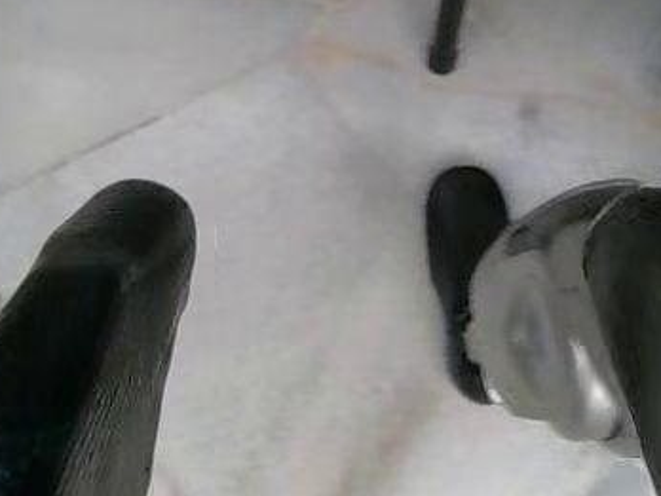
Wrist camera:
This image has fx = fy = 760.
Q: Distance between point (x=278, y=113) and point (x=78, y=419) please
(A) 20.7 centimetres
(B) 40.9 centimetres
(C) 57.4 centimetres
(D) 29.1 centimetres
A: (C)
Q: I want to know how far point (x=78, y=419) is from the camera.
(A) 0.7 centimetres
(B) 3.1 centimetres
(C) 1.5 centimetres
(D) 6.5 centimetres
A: (D)
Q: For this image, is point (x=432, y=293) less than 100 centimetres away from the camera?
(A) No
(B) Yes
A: (B)
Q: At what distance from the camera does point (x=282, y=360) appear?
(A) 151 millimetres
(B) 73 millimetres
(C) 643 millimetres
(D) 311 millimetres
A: (C)
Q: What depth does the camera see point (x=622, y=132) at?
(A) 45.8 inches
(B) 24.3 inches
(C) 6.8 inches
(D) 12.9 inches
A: (B)
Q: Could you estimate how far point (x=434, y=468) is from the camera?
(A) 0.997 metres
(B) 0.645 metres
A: (B)
